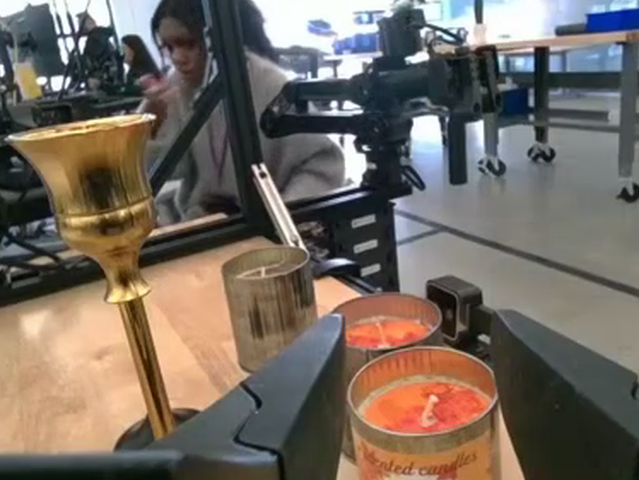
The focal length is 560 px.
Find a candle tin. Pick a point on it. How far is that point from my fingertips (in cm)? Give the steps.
Where the fingertips would meet: at (414, 331), depth ≈ 11.0 cm
Candle tin: at (429, 474), depth ≈ 25.2 cm
Forward = object depth − fingertip depth = 25.2 − 11.0 = 14.2 cm
Right of the fingertips ≈ 2.0 cm
Down from the fingertips ≈ 9.0 cm
Straight-line distance = √(forward² + right² + down²) = √(14.2² + 2.0² + 9.0²) = 16.9 cm
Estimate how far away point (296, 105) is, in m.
1.01
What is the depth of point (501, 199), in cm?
338.7
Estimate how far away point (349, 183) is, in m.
1.03
